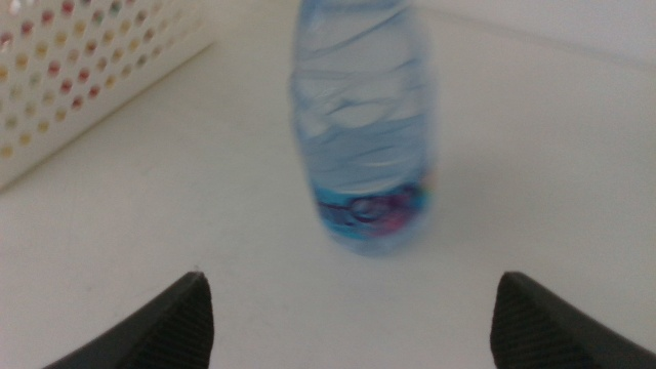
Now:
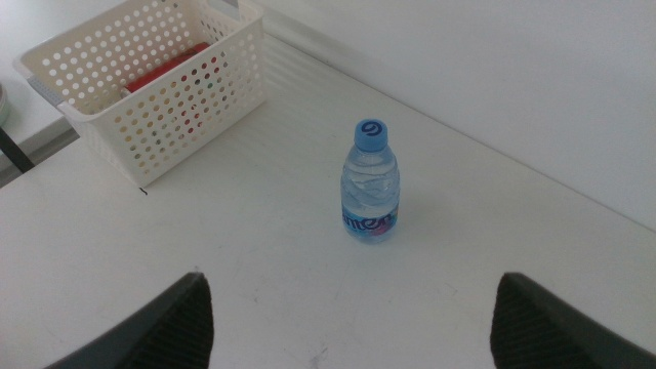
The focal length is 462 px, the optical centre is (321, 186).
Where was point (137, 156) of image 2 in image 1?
out of view
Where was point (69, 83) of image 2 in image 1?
out of view
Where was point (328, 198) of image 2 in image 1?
[299, 178]
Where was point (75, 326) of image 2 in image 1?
out of view
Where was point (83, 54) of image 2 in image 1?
out of view
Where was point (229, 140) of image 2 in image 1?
[144, 106]
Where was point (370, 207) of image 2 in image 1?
[360, 166]
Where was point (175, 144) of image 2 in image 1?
[36, 109]
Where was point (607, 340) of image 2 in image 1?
on the gripper
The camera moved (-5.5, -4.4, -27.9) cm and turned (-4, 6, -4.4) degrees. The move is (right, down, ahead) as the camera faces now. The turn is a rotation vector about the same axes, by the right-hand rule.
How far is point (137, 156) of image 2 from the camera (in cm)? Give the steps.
Match in image 1: out of view, so can't triangulate
Estimated depth ~ 55.7 cm
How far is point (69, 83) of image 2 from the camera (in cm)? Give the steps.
Match in image 1: out of view, so can't triangulate
Estimated depth ~ 61.2 cm
